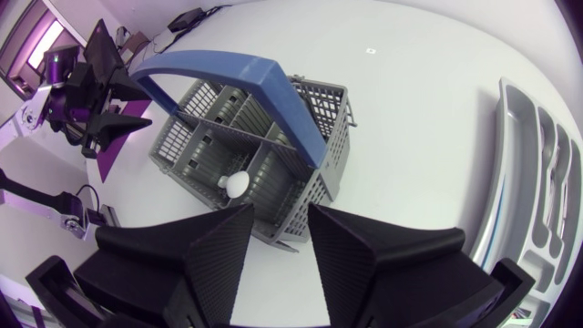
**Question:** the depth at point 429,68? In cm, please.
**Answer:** About 29 centimeters from the camera.

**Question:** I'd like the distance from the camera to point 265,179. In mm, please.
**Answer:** Point 265,179 sits about 214 millimeters away.

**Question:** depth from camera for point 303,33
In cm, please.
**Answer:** Estimated at 44 centimeters.

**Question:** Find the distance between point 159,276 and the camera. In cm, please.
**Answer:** About 4 centimeters.

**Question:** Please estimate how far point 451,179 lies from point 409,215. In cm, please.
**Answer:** Roughly 8 centimeters.

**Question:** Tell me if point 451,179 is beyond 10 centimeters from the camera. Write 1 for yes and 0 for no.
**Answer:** 1

